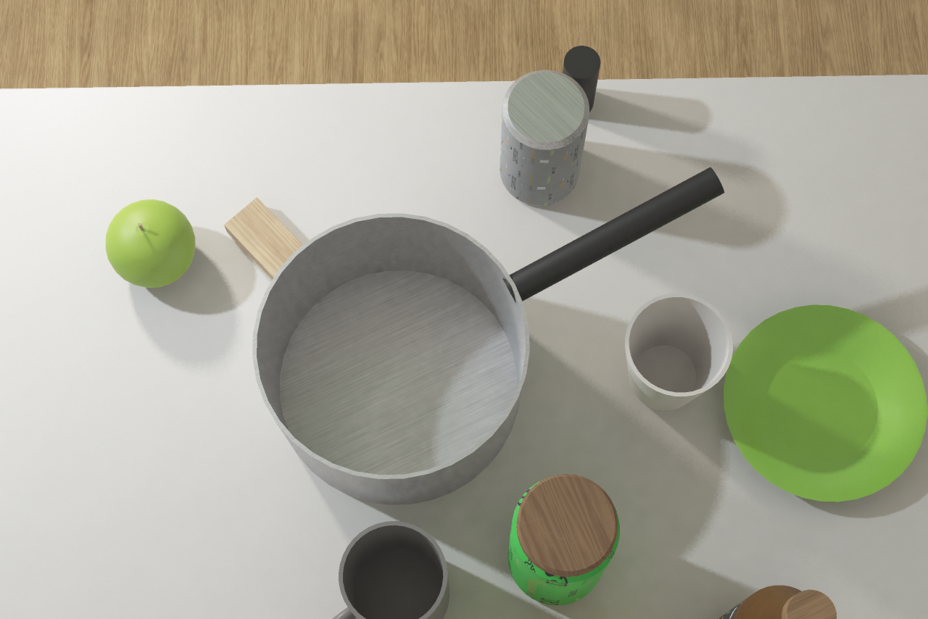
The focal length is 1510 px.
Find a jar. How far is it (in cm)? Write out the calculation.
Location: (562, 538)
Edges: (513, 515), (608, 563)
Size in pixels = √((608 − 513)² + (563 − 515)²) = 106 px
True size ≈ 7.1 cm
Depth = focal length × true size / size in pixels = 1510 × 7.1 / 106 = 101.1 cm
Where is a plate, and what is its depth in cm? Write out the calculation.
Location: (825, 403)
Edges: (825, 305), (825, 501)
Size in pixels = 501 − 305 = 196 px
True size ≈ 15.6 cm
Depth = focal length × true size / size in pixels = 1510 × 15.6 / 196 = 120.2 cm
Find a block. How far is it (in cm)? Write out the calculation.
Location: (262, 236)
Edges: (247, 252), (280, 221)
Size in pixels = √((280 − 247)² + (252 − 221)²) = 45 px
True size ≈ 3.7 cm
Depth = focal length × true size / size in pixels = 1510 × 3.7 / 45 = 124.2 cm
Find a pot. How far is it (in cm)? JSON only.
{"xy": [415, 344], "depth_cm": 120.2}
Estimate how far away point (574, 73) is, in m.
1.198
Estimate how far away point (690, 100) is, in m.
1.270
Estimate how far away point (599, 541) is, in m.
1.003
